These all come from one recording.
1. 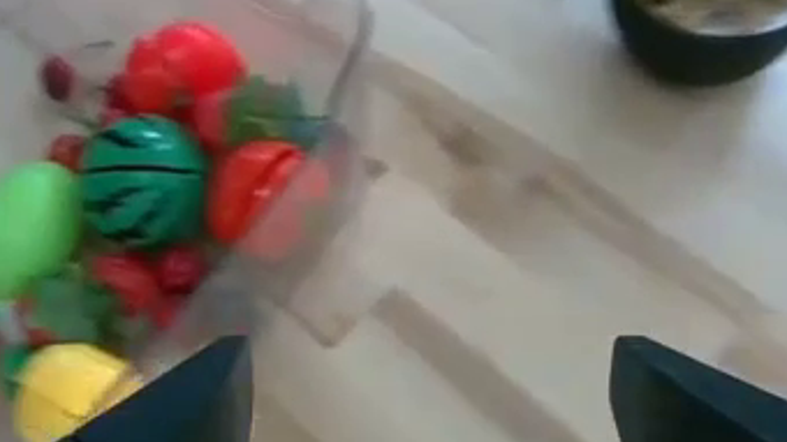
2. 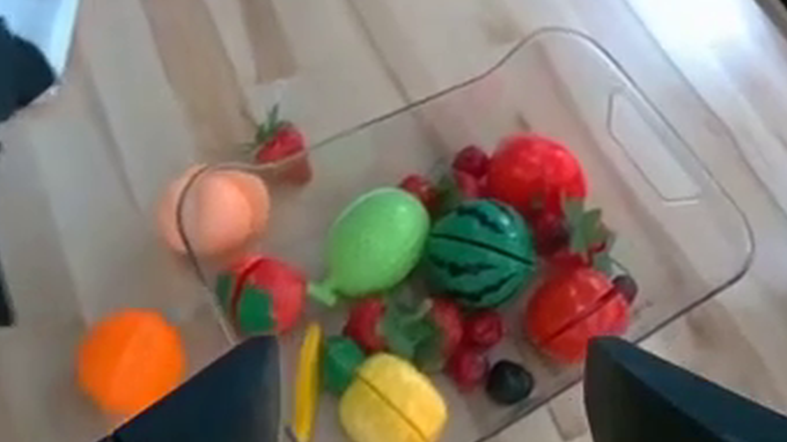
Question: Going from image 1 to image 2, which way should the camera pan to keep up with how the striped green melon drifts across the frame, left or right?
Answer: right

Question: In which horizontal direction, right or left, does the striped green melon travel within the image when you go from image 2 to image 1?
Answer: left

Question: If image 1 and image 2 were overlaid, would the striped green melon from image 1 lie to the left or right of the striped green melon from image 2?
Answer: left

